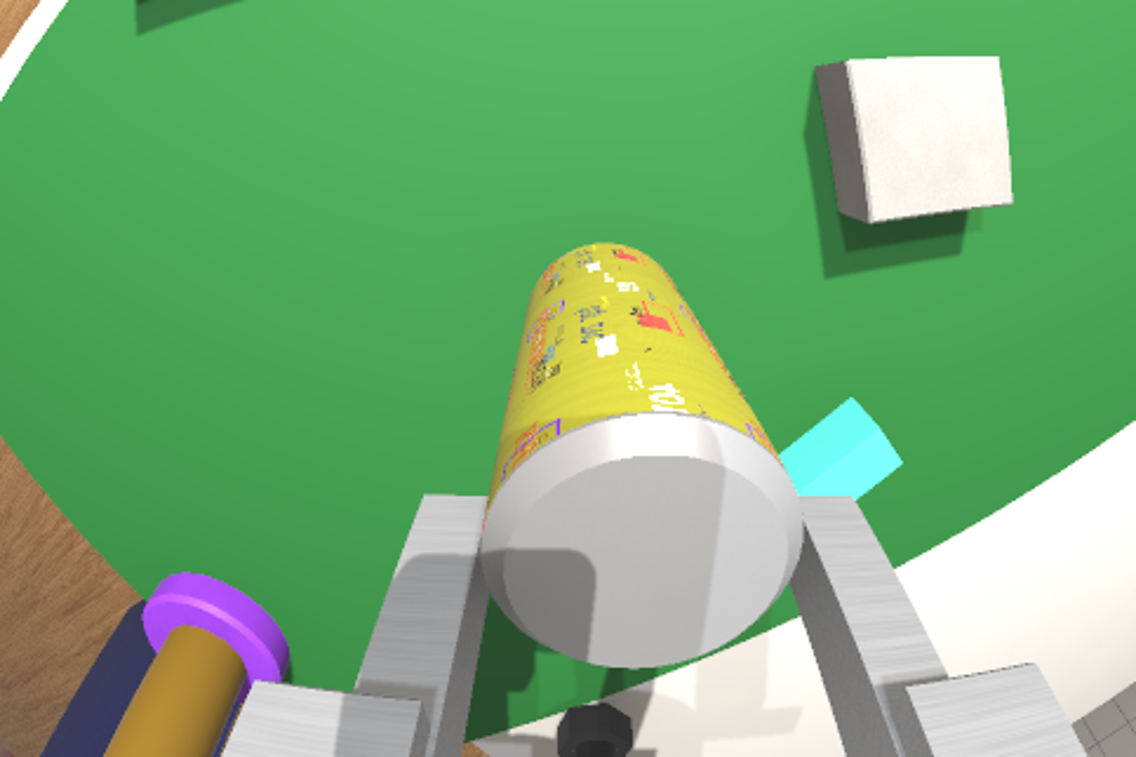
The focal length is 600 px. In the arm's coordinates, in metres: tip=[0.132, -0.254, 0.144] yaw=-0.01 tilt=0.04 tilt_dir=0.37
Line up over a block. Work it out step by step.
Block: at (840, 454)
Spot straight below the gripper: (609, 335)
Offset right in the picture: about 0.087 m
Offset up in the picture: about -0.037 m
Picture right, in the arm's axes = (cos(yaw), sin(yaw)) = (cos(-0.01), sin(-0.01)) = (1.000, -0.010)
Picture up, in the arm's axes = (-sin(yaw), cos(yaw)) = (0.010, 1.000)
Move = offset right * picture right + offset up * picture up = 0.087 * (1.000, -0.010) + (-0.037) * (0.010, 1.000) = (0.087, -0.038) m
Target = tip + move = (0.132, -0.254) + (0.087, -0.038) = (0.219, -0.292) m
Distance to move = sqrt(0.087^2 + (-0.038)^2) = 0.095 m
Lined up before the move (within 0.02 m)? 0.095 >= 0.02, so no
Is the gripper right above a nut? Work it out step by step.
Nut: at (593, 727)
Spot straight below the gripper: (609, 335)
Offset right in the picture: about -0.003 m
Offset up in the picture: about -0.216 m
Picture right, in the arm's axes = (cos(yaw), sin(yaw)) = (cos(-0.01), sin(-0.01)) = (1.000, -0.010)
Picture up, in the arm's axes = (-sin(yaw), cos(yaw)) = (0.010, 1.000)
Move = offset right * picture right + offset up * picture up = -0.003 * (1.000, -0.010) + (-0.216) * (0.010, 1.000) = (-0.005, -0.216) m
Target = tip + move = (0.132, -0.254) + (-0.005, -0.216) = (0.127, -0.470) m
Distance to move = sqrt((-0.005)^2 + (-0.216)^2) = 0.216 m
Lined up (within 0.02 m)? 0.216 >= 0.02, so no
